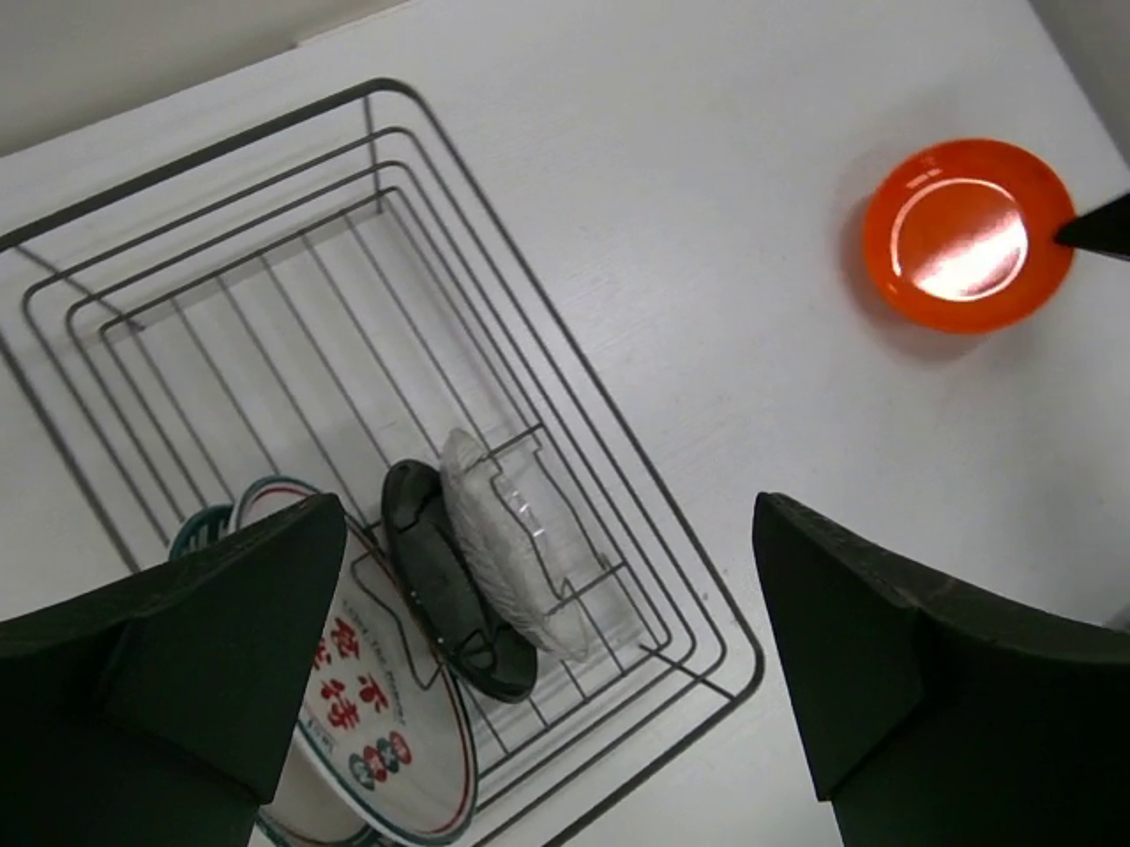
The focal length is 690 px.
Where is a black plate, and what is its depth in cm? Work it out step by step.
Location: (497, 669)
Opposite edges: (388, 474), (513, 701)
Size in pixels = √((513 − 388)² + (701 − 474)²) = 259 px
Real size ≈ 13.4 cm
Distance = focal length × real size ÷ size in pixels = 690 × 13.4 ÷ 259 = 35.7 cm
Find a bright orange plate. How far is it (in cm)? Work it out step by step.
Location: (963, 256)
Opposite edges: (969, 140), (969, 332)
Size in pixels = 332 − 140 = 192 px
Real size ≈ 15.9 cm
Distance = focal length × real size ÷ size in pixels = 690 × 15.9 ÷ 192 = 57.1 cm
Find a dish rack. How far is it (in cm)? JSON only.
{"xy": [308, 299], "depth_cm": 46.5}
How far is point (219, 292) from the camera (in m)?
0.454
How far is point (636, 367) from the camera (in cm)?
50.7
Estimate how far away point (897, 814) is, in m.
0.086
